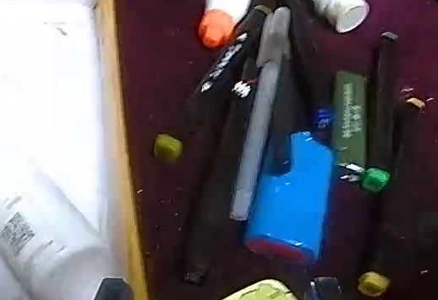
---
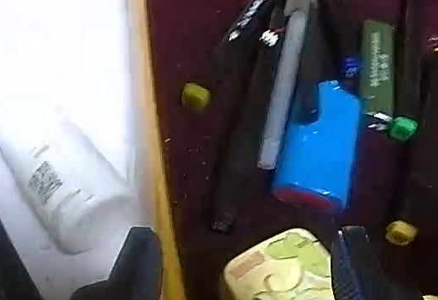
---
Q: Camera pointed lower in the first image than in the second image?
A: no
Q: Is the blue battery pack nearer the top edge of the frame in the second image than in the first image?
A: yes
